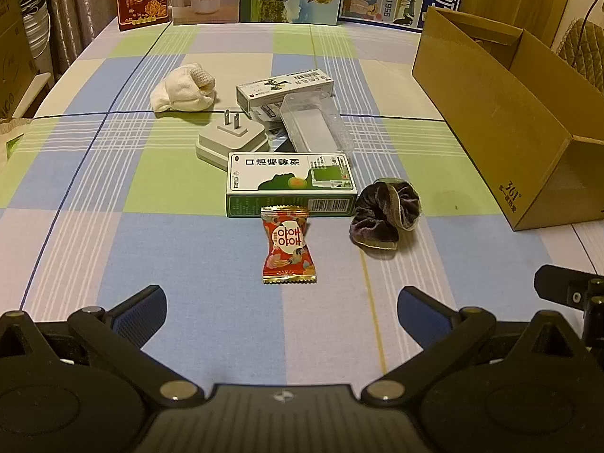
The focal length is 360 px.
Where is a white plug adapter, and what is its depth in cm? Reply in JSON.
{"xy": [221, 138], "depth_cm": 35.5}
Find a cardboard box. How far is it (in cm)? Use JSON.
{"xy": [556, 155], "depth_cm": 25.4}
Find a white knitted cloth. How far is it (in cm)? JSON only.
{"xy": [187, 88], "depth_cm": 38.4}
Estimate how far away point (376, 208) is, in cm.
29.5
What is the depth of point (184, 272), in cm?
27.7
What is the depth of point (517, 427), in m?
0.042
